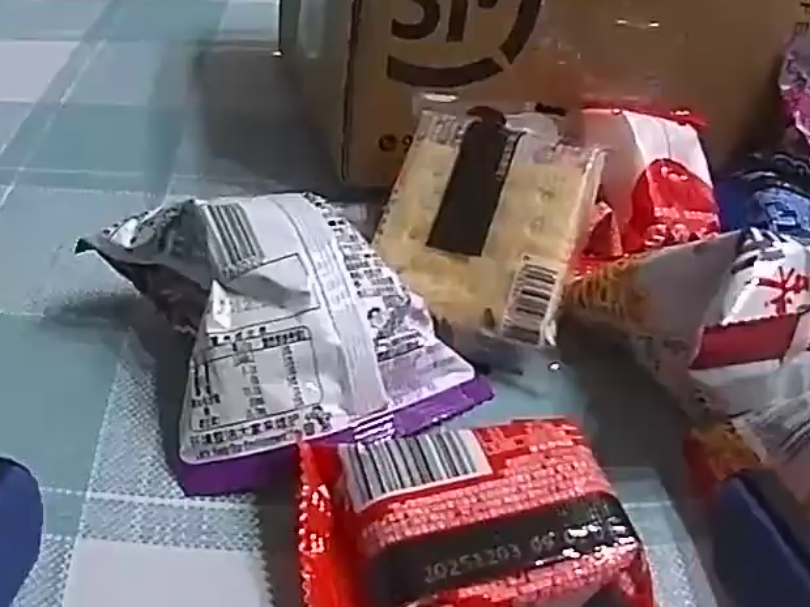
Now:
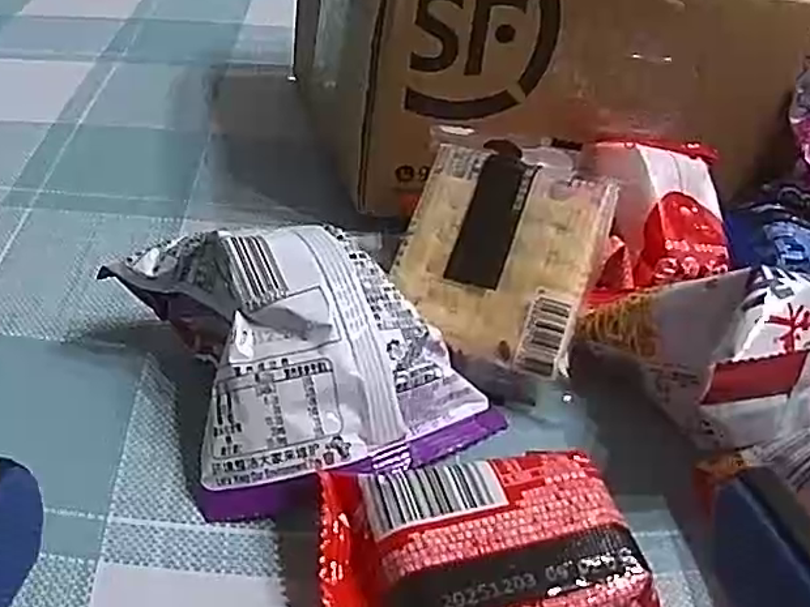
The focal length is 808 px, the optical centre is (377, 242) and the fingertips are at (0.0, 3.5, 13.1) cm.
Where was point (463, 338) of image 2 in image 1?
[447, 307]
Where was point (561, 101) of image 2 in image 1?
[545, 68]
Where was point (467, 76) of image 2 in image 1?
[449, 42]
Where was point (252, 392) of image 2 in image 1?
[230, 362]
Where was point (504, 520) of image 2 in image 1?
[488, 490]
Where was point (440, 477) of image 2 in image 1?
[422, 446]
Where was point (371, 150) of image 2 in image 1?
[354, 119]
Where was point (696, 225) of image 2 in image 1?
[686, 191]
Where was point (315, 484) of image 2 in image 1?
[295, 456]
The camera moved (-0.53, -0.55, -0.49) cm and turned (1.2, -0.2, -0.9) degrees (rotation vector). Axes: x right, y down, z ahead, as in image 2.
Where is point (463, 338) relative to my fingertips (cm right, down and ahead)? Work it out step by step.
In image 1: (447, 307)
Lens distortion: small
Corrected for the turn = (447, 307) rotated by (-1.2, 0.2, 0.9) degrees = (449, 325)
Parallax in x = 449 - 463 = -14 px
Pixels from centre = 449 - 377 = 72 px
Depth = (focal length * move right - pixels from centre * move ahead) / parallax = (808 * (-0.53) - 72 * (-0.49)) / (-14) = (-428.24 - (-35.28)) / (-14) = -392.96 / (-14) = 28.1 cm
Right of the camera = (x - centre x) * depth / focal length = (463 - 377) * 28.1 / 808 = 3.0 cm
Down from the camera = (y - centre y) * depth / focal length = (338 - 242) * 28.1 / 808 = 3.3 cm
Offset = (right, down, depth) - fingertips = (3.0, 3.3, 28.1) - (0.0, 3.5, 13.1) = (3.0, -0.2, 15.0) cm
If I closed now, would that point be between the fingertips? no
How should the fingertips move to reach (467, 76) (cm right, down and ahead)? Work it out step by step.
In image 1: (449, 42)
Lens distortion: too large to triangulate
Estimated depth ≈ 32.9 cm
Right of the camera = (x - centre x) * depth / focal length = (467 - 377) * 32.9 / 808 = 3.7 cm
Down from the camera = (y - centre y) * depth / focal length = (76 - 242) * 32.9 / 808 = -6.8 cm
Offset = (right, down, depth) - fingertips = (3.7, -6.8, 32.9) - (0.0, 3.5, 13.1) = (3.7, -10.3, 19.8) cm
If I closed now, would that point be between the fingertips? no
